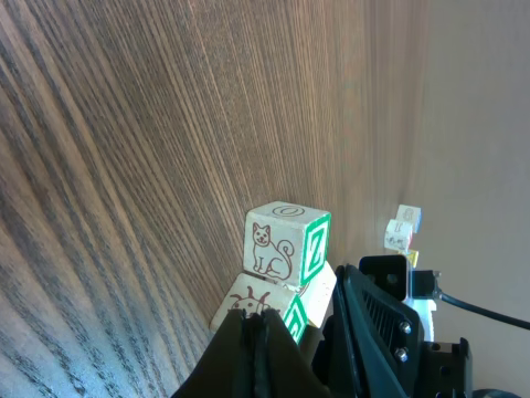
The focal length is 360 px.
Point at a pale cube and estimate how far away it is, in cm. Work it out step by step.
Position in the image: (254, 294)
Edges: (223, 301), (305, 312)
Size in pixels = √((305 - 223)² + (312 - 301)²) = 83 px
True size ≈ 3.8 cm
Distance = focal length · true size / size in pixels = 360 · 3.8 / 83 = 16.5 cm
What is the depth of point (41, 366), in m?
0.09
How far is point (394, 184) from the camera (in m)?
0.47
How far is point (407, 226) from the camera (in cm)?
47.2
